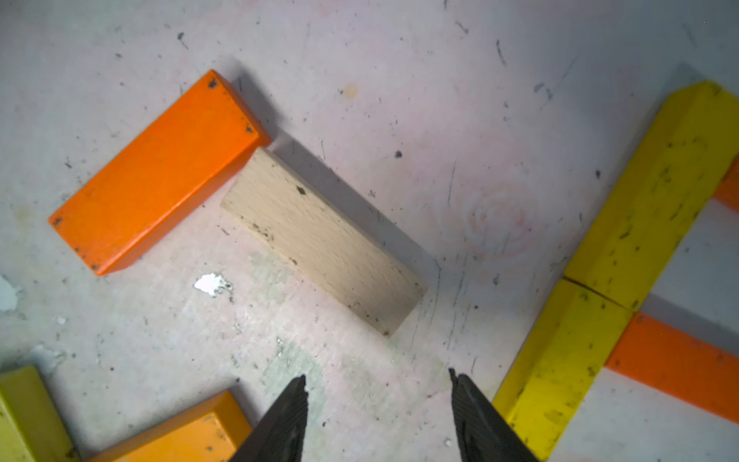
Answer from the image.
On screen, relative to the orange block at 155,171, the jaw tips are lower.
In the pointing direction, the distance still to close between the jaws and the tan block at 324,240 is 3.5 cm.
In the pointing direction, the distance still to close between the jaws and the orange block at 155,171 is 4.2 cm.
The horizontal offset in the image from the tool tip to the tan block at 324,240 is 2.1 cm left.
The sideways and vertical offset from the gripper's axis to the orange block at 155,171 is 8.8 cm left and 6.4 cm up.
